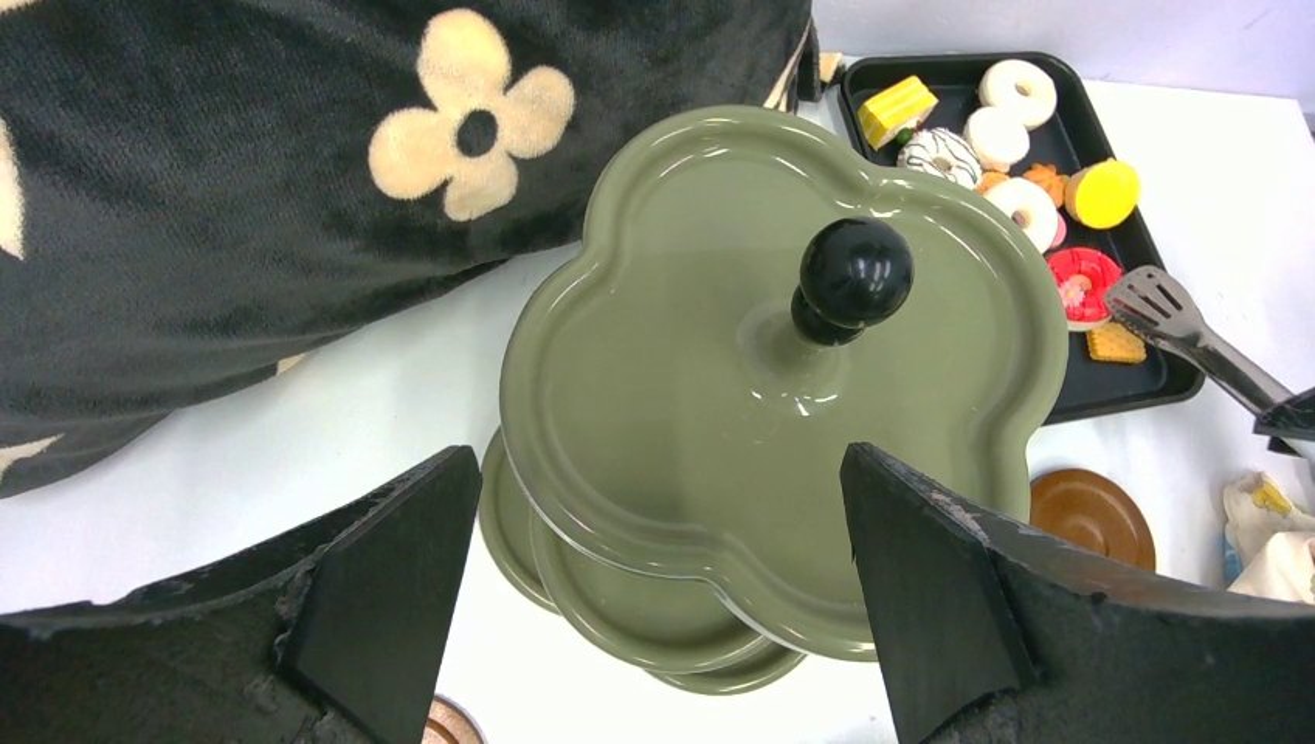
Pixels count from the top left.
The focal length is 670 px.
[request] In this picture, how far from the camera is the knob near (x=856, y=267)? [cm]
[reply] 16.9 centimeters
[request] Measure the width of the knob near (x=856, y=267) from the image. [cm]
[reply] 2.8 centimeters
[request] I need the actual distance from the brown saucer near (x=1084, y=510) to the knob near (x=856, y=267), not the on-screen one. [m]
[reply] 0.436 meters
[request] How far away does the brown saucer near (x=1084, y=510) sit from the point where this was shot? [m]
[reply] 0.494 meters
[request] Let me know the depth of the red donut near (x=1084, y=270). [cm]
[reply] 53.5 centimeters
